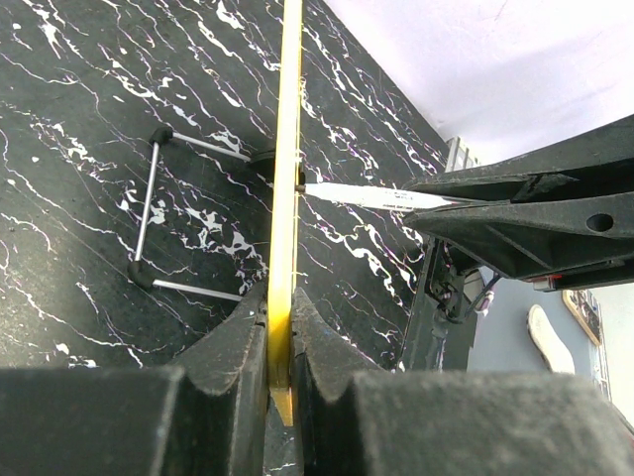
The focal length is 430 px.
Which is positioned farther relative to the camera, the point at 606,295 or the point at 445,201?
the point at 606,295

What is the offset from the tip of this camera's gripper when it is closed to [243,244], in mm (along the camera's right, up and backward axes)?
(-59, 13, -268)

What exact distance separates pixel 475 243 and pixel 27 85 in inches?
13.86

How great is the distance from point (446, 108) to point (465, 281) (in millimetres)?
334

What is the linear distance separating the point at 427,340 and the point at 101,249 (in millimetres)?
408

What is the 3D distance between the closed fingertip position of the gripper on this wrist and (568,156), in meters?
0.150

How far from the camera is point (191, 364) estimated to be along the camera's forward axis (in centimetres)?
7.7

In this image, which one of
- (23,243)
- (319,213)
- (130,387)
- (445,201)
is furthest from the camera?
(319,213)

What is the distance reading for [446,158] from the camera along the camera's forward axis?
800mm

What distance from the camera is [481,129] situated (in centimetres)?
81.3

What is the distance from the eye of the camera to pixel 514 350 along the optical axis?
0.710m

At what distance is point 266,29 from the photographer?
0.572 m

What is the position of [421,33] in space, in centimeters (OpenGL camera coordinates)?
(17.1, 33.8, -72.2)

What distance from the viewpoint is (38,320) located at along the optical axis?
27.5 cm

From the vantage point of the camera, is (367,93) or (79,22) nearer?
(79,22)

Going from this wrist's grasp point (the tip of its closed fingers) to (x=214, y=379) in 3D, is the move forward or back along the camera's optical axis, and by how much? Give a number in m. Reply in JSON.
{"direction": "back", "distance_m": 0.080}

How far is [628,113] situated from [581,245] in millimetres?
672

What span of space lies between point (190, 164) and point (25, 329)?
0.205 metres

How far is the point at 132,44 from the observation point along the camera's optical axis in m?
0.411

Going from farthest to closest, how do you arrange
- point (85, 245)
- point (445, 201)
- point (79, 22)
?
1. point (79, 22)
2. point (85, 245)
3. point (445, 201)

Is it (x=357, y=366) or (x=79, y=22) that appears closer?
(x=357, y=366)

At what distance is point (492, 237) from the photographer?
226mm

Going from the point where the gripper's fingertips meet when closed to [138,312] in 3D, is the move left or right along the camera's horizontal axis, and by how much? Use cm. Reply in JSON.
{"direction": "left", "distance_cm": 12.6}

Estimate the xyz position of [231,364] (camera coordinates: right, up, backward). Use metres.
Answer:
(-0.016, -0.023, -0.078)

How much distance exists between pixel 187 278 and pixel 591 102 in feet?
2.355

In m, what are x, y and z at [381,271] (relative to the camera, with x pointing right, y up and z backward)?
(0.081, -0.042, -0.548)

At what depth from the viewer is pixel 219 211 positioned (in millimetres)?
410
